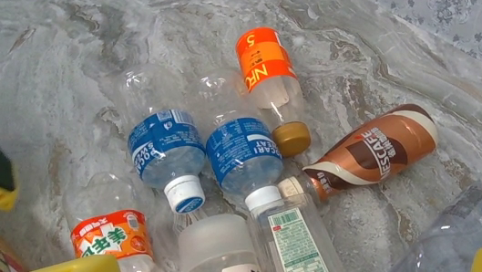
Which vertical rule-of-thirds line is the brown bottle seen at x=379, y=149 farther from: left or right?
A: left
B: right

A

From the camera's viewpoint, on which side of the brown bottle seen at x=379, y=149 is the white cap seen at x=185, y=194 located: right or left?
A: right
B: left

B

